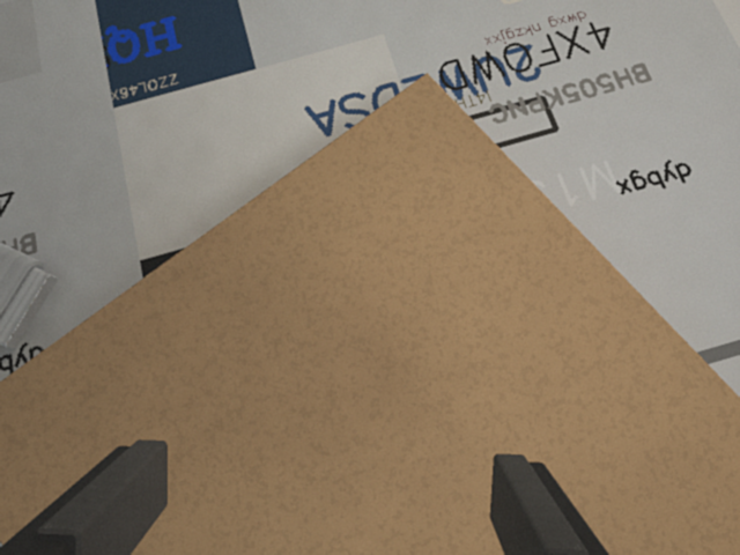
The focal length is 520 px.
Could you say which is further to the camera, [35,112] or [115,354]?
[35,112]

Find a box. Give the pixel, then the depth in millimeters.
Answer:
(384,368), 167 millimeters

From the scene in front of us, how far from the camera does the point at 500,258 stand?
0.174m

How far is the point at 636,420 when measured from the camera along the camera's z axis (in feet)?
0.522

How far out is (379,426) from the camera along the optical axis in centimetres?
16.2

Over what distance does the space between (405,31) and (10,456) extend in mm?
231

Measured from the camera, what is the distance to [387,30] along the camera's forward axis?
0.802ft

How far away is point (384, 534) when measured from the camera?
15.4 cm

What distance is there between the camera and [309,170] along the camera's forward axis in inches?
7.30

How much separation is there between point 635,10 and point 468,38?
0.078 metres

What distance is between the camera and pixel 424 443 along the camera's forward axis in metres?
0.160

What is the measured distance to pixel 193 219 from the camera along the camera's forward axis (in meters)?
0.225

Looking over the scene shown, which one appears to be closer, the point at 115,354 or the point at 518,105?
the point at 115,354

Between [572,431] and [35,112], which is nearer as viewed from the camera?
[572,431]

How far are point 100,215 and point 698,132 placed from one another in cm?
26.3

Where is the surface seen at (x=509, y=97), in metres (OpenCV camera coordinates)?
(0.063, -0.081, 0.233)

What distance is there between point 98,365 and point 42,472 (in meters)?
0.036

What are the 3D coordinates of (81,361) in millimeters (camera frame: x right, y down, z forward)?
(-96, 28, 172)
